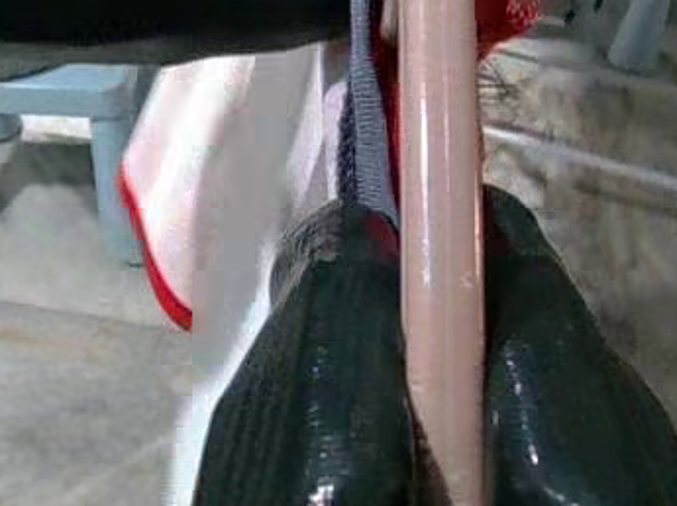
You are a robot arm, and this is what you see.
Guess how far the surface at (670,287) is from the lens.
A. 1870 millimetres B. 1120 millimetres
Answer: B
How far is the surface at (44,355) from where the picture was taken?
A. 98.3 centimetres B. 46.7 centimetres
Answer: A
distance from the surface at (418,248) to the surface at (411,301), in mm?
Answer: 4 millimetres
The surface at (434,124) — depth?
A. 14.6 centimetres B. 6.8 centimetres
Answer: B
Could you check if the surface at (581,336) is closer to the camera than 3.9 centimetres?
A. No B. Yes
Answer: A
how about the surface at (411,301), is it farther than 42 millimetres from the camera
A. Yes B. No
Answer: A
